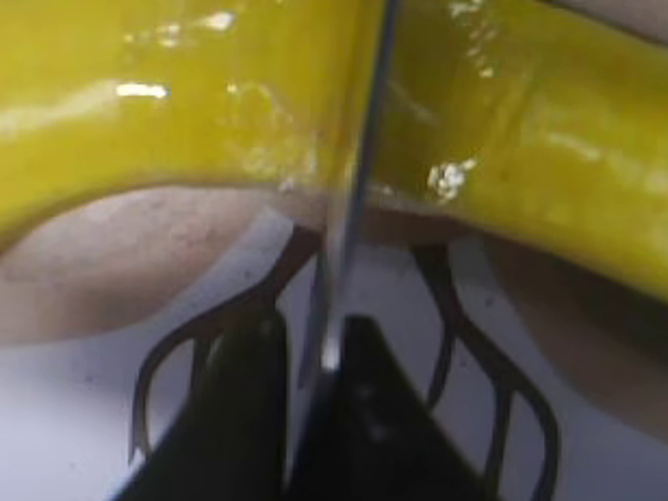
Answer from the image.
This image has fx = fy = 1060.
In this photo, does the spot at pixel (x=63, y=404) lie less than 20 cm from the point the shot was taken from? Yes
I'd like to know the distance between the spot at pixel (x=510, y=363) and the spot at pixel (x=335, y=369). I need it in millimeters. 66 mm
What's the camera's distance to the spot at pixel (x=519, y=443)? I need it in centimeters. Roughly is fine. 17 cm
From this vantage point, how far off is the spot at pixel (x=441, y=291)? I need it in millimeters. 162 mm
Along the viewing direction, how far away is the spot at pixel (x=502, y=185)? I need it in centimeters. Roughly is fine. 13 cm
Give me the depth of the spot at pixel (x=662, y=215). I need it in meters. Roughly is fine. 0.13 m
